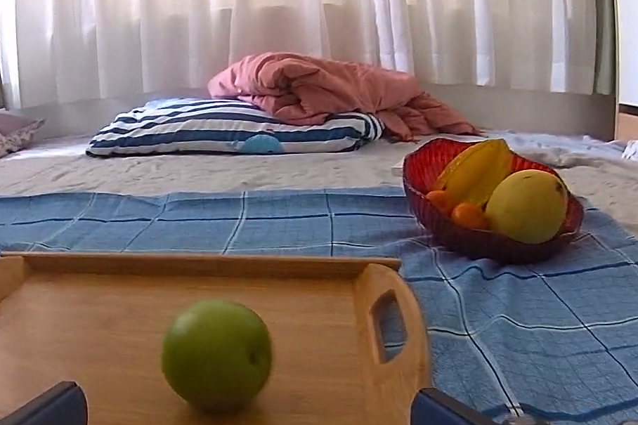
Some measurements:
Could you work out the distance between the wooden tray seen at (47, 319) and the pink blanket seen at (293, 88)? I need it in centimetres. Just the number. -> 95.7
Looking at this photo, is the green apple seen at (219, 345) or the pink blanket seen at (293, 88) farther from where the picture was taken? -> pink blanket
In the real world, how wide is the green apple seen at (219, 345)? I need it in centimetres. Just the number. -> 5.4
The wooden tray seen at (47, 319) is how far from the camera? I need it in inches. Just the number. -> 15.2
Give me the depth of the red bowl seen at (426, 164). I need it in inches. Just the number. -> 23.7
